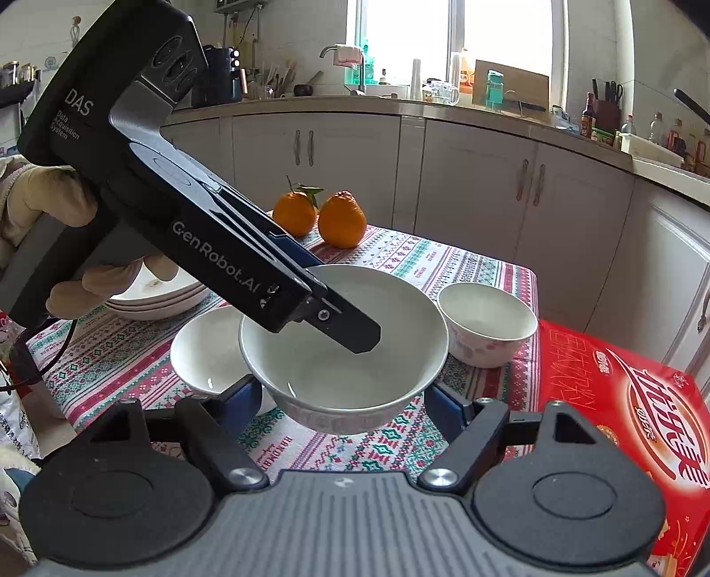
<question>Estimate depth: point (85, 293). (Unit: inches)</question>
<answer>5.1 inches, roughly.</answer>
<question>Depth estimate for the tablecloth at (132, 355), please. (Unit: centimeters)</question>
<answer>Roughly 30.2 centimeters.</answer>
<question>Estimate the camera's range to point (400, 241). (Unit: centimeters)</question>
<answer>I'd estimate 58.9 centimeters.</answer>
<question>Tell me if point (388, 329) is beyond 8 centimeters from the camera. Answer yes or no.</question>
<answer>Yes</answer>
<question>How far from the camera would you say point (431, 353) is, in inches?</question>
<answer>It's 6.3 inches away.</answer>
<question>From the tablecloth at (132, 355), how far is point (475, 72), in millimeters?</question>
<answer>Around 1569 millimeters.</answer>
